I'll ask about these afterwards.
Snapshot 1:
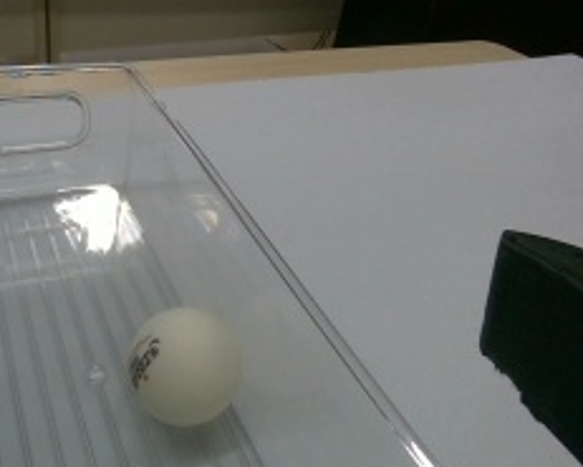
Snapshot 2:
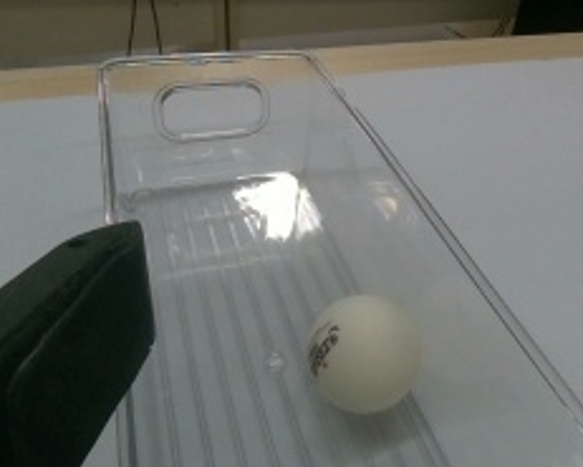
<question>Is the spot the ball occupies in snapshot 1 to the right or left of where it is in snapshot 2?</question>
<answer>Left</answer>
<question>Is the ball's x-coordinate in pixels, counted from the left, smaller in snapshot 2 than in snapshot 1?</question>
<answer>No</answer>
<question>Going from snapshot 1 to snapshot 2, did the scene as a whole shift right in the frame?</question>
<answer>Yes</answer>
